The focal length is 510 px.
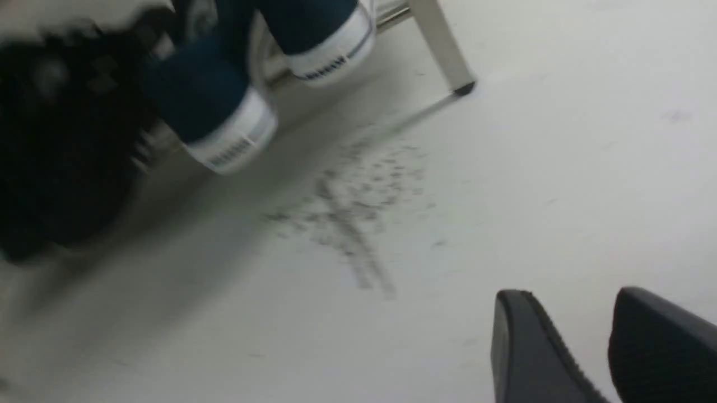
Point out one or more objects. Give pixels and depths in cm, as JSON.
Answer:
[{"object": "scuffs", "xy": [347, 218], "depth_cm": 38.5}]

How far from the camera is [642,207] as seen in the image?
0.867ft

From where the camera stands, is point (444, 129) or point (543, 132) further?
point (444, 129)

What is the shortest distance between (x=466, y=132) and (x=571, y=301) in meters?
0.161

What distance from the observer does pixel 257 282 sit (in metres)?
0.401

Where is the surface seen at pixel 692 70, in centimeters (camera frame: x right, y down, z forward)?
(19.6, -8.5, 30.9)

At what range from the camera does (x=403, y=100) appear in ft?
1.457

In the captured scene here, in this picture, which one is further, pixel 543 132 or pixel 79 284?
pixel 79 284

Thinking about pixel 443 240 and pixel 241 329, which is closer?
pixel 443 240

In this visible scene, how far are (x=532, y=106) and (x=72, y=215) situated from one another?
0.369 metres

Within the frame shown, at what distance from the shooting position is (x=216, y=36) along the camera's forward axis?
0.347m

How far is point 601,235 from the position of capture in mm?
266

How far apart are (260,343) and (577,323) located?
0.709ft

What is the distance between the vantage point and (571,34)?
38.9 centimetres

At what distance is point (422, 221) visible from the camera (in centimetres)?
34.1

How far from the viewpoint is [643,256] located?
24.7 cm

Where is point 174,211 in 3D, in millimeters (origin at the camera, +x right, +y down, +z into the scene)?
(-212, 1, 555)

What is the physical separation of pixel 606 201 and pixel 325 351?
0.190 meters
